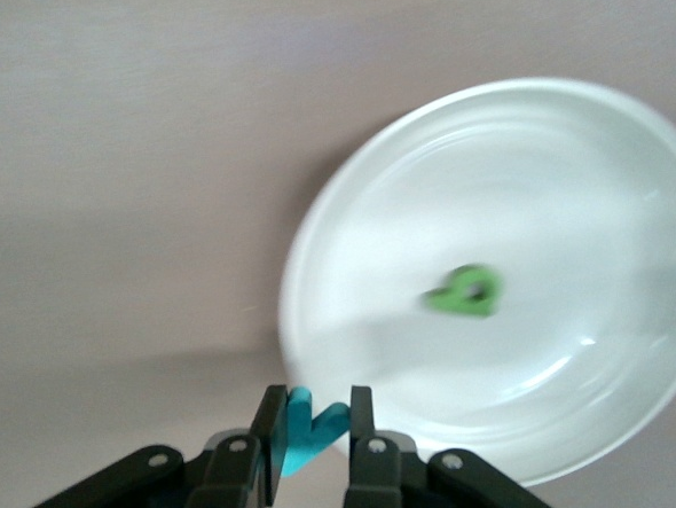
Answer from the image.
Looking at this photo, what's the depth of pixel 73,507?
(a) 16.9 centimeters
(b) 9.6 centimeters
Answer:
b
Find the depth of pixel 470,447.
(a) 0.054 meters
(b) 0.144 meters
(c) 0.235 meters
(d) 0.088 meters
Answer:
c
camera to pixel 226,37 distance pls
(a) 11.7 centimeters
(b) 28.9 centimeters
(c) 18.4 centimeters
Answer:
c
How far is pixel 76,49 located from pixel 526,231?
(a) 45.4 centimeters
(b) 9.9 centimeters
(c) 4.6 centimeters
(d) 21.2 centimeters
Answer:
d
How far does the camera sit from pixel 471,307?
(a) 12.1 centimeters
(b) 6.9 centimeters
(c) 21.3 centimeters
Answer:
c
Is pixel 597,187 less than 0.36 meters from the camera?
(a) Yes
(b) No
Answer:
a
